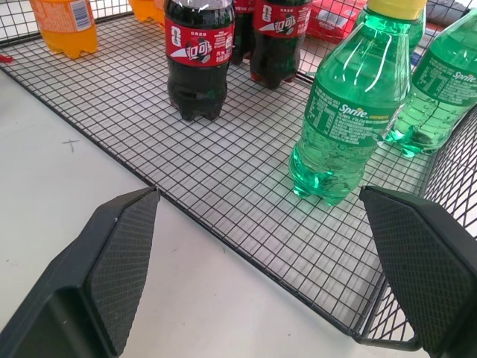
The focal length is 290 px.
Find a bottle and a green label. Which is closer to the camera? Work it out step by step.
Bottle: at (360, 89), depth ≈ 18.0 cm
Green label: at (446, 83), depth ≈ 25.6 cm
Depths: 18.0 < 25.6
Answer: bottle
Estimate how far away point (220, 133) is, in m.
0.313
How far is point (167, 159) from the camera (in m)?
0.276
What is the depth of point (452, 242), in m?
0.063
